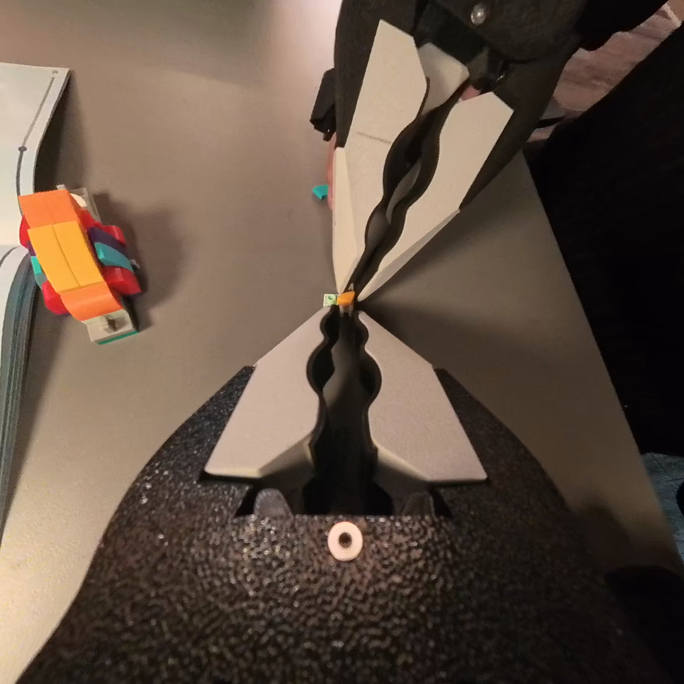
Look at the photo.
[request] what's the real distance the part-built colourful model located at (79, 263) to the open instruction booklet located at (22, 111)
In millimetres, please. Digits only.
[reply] 111
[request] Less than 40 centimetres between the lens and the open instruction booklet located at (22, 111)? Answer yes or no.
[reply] Yes.
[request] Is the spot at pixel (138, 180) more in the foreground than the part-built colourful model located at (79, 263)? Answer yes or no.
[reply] No.
